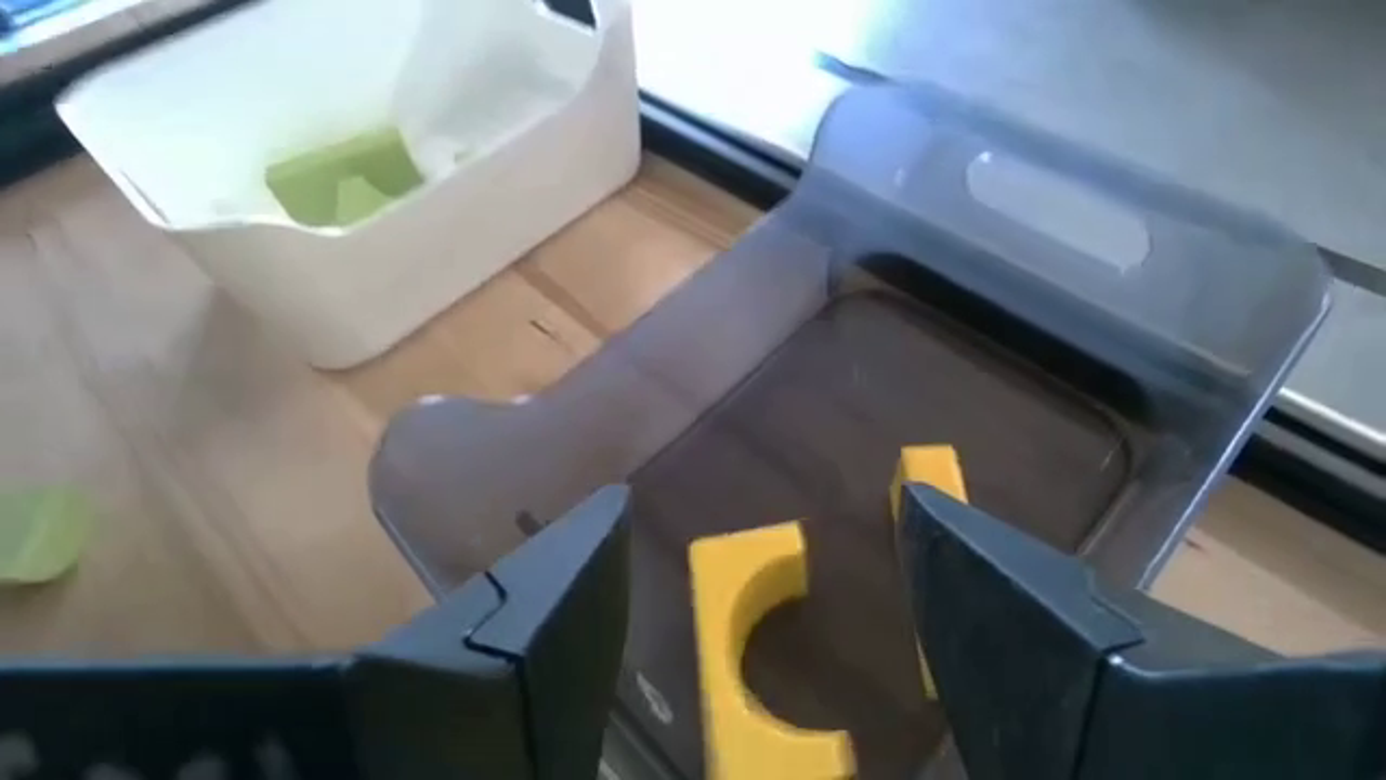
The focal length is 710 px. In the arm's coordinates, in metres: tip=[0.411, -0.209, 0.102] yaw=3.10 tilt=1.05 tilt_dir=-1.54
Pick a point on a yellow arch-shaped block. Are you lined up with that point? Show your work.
Yellow arch-shaped block: pixel (722, 633)
Where the gripper would land if it went straight down: (791, 707)
Gap right in the picture ≈ -0.015 m
Gap up in the picture ≈ 0.006 m
Picture right, in the arm's axes = (cos(yaw), sin(yaw)) = (cos(3.10), sin(3.10)) = (-0.999, 0.042)
Picture up, in the arm's axes = (-sin(yaw), cos(yaw)) = (-0.042, -0.999)
Move = gap right × picture right + gap up × picture up = -0.015 × (-0.999, 0.042) + 0.006 × (-0.042, -0.999) = (0.015, -0.007) m
Target = tip + move = (0.411, -0.209) + (0.015, -0.007) = (0.426, -0.216) m
Length of the move = √(0.015² + (-0.007)²) = 0.017 m
Lined up (within 0.02 m)? 0.017 < 0.02, so yes
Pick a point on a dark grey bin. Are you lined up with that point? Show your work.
Dark grey bin: pixel (1018, 304)
Where the gripper would land if it went straight down: (791, 707)
Gap right in the picture ≈ 0.087 m
Gap up in the picture ≈ 0.122 m
Picture right, in the arm's axes = (cos(yaw), sin(yaw)) = (cos(3.10), sin(3.10)) = (-0.999, 0.042)
Picture up, in the arm's axes = (-sin(yaw), cos(yaw)) = (-0.042, -0.999)
Move = gap right × picture right + gap up × picture up = 0.087 × (-0.999, 0.042) + 0.122 × (-0.042, -0.999) = (-0.092, -0.118) m
Target = tip + move = (0.411, -0.209) + (-0.092, -0.118) = (0.319, -0.327) m
Length of the move = √((-0.092)² + (-0.118)²) = 0.150 m
Lined up (within 0.02 m)? 0.150 ≥ 0.02, so no
